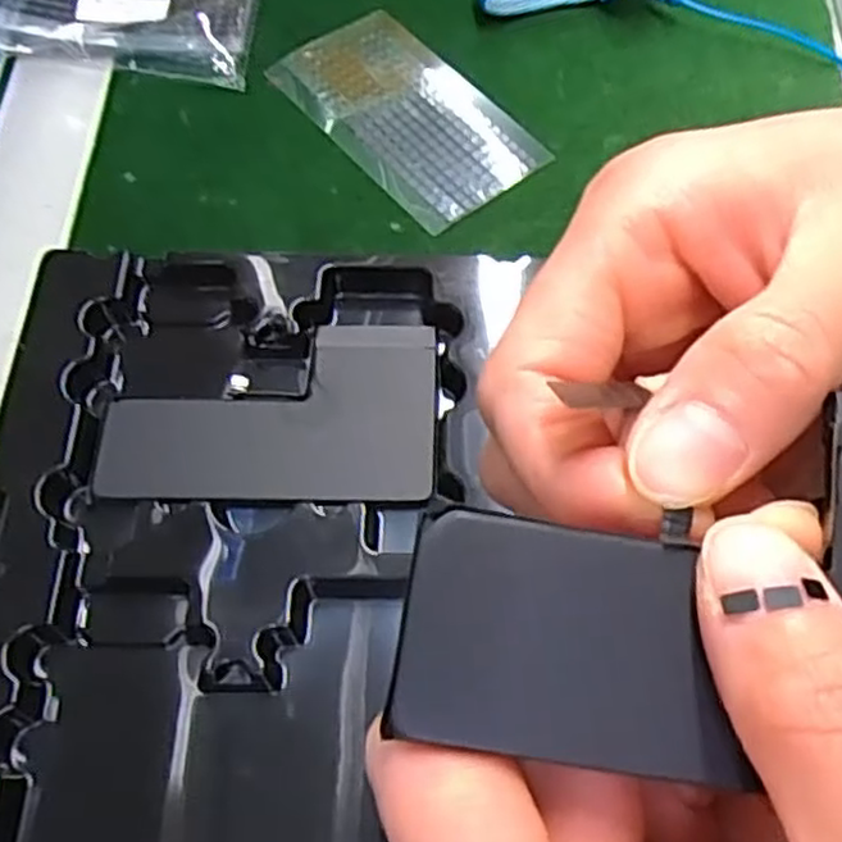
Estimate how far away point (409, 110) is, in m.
0.337
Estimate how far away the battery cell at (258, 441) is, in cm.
25.8
